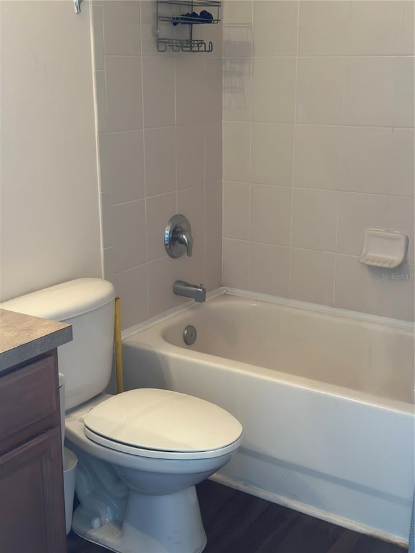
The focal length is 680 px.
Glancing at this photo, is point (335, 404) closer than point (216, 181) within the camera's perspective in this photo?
Yes

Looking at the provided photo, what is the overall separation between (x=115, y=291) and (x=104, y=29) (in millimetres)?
878

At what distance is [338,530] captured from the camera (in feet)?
7.01

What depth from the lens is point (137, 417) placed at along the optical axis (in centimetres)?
194

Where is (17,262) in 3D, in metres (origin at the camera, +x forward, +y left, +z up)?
(2.00, 0.56, 0.04)

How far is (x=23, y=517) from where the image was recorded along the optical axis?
1.52 metres

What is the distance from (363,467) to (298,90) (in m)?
1.41

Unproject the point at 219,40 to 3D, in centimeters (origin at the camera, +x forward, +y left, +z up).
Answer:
(272, -5, 95)

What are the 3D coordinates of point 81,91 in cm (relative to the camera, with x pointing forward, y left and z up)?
(213, 40, 58)

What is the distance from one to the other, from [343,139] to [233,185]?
0.53m

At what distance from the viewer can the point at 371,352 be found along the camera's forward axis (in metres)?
2.57

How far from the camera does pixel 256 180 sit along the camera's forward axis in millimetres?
2795

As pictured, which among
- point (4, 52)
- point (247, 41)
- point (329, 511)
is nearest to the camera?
point (4, 52)

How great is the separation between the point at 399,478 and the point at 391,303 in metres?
0.75

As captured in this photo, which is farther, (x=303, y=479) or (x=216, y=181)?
(x=216, y=181)

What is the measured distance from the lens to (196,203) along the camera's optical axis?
9.03 ft

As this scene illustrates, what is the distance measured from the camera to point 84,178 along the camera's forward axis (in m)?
2.21

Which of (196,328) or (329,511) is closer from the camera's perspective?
(329,511)

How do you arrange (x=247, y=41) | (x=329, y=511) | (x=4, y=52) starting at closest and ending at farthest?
(x=4, y=52) → (x=329, y=511) → (x=247, y=41)

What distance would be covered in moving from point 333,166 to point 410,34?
0.53 metres

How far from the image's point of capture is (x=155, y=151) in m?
2.48

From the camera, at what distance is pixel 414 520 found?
1.68 m

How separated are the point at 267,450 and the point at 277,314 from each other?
70cm
